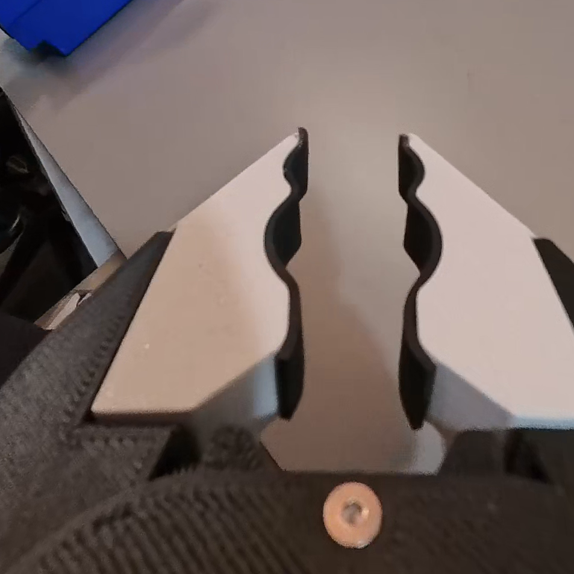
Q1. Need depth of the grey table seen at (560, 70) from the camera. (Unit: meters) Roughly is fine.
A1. 0.19

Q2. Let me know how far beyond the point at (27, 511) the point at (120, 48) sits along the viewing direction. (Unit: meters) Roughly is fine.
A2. 0.35

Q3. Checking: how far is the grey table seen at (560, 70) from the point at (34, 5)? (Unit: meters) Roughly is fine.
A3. 0.44

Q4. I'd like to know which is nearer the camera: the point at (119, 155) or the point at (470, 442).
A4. point at (470, 442)

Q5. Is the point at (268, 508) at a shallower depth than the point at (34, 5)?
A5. yes

